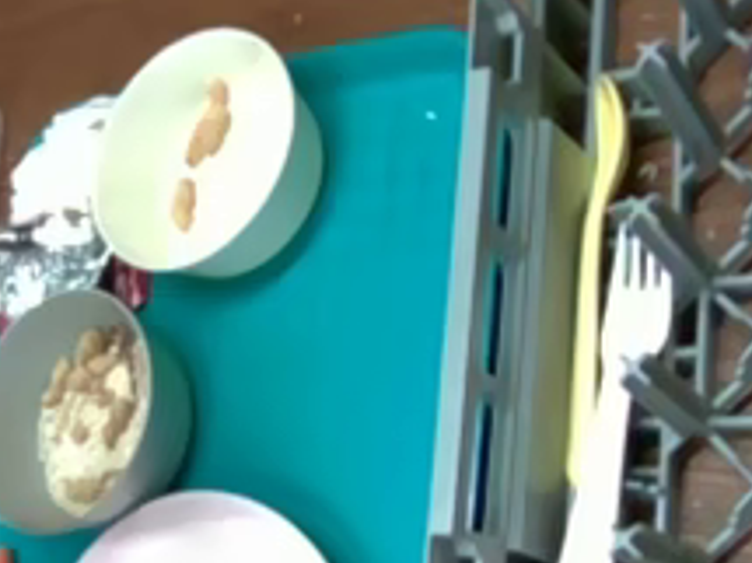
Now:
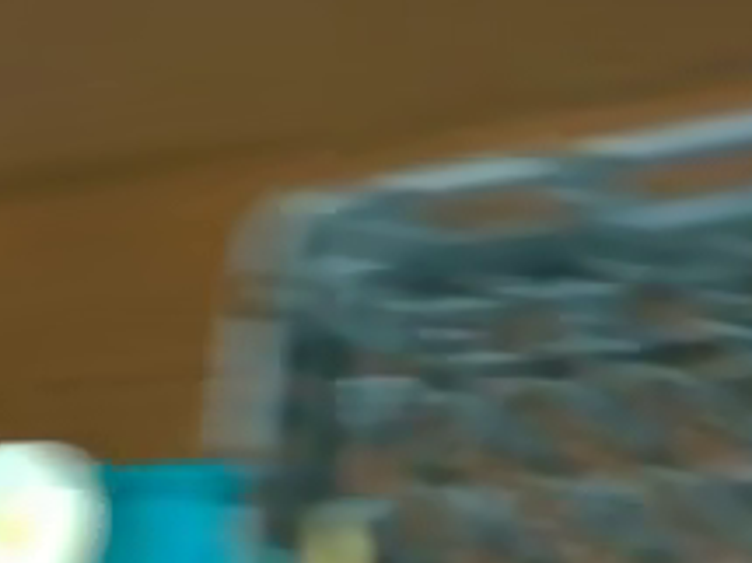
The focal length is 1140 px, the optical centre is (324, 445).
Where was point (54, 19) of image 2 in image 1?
out of view
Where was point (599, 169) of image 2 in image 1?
out of view
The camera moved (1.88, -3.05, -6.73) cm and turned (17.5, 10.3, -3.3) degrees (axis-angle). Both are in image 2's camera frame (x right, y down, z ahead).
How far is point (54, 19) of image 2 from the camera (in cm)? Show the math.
Same point in image 1: out of view, so can't triangulate
Estimated depth ≈ 65.9 cm
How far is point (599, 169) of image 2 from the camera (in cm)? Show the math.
Same point in image 1: out of view, so can't triangulate
Estimated depth ≈ 50.0 cm
